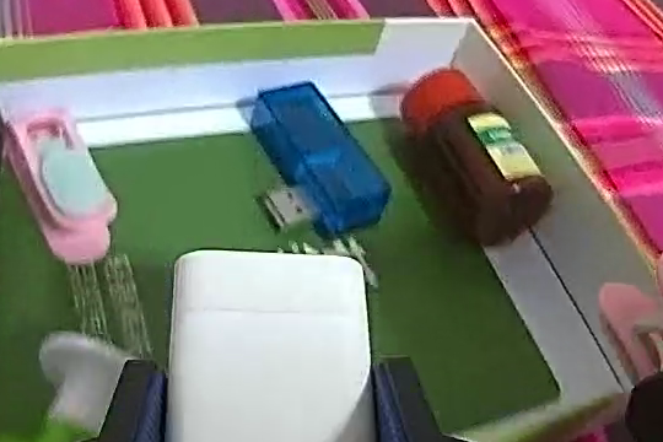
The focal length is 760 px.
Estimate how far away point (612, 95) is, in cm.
31.0
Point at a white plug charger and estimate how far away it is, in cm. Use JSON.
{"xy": [271, 371], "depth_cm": 11.3}
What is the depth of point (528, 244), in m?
0.24
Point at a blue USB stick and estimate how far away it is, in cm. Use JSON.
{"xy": [319, 174], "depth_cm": 22.3}
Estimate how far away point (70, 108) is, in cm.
22.9
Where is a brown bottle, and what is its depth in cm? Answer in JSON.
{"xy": [478, 168], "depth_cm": 22.0}
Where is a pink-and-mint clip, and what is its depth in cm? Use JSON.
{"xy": [59, 187], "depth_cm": 19.2}
